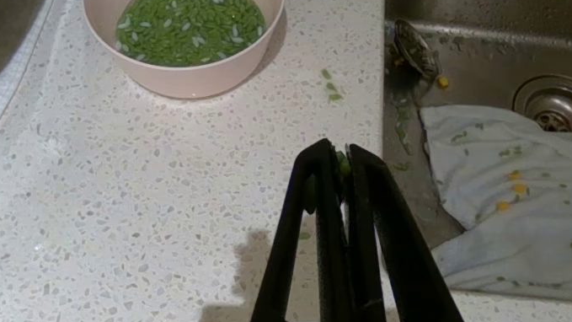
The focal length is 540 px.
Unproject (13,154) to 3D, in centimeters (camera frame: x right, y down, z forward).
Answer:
(-17.2, -0.4, 34.2)

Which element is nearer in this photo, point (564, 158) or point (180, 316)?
point (180, 316)

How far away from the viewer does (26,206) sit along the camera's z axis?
0.33m

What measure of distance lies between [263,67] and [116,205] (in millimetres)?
132

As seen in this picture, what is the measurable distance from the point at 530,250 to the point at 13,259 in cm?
42.9

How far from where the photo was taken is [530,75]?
616 millimetres

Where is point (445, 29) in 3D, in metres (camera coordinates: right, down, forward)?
(0.182, -0.151, 0.632)

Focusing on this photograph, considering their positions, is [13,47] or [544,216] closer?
[13,47]

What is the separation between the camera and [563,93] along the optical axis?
61.1 cm

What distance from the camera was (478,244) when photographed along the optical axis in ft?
1.65

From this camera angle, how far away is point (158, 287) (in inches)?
11.94

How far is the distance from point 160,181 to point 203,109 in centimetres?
5.7

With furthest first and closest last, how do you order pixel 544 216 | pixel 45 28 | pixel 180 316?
pixel 544 216, pixel 45 28, pixel 180 316

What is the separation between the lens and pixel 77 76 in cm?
37.0

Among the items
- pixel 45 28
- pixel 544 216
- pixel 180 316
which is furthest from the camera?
pixel 544 216

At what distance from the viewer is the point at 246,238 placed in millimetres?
316

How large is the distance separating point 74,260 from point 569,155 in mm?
479

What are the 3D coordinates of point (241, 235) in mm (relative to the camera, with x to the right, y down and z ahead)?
(-27, 44, 318)

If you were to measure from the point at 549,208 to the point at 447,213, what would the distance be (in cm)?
9.6

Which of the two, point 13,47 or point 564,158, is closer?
point 13,47

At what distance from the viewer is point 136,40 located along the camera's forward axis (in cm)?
36.7

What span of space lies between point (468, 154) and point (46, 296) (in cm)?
41.3

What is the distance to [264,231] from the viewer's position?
31.7 centimetres
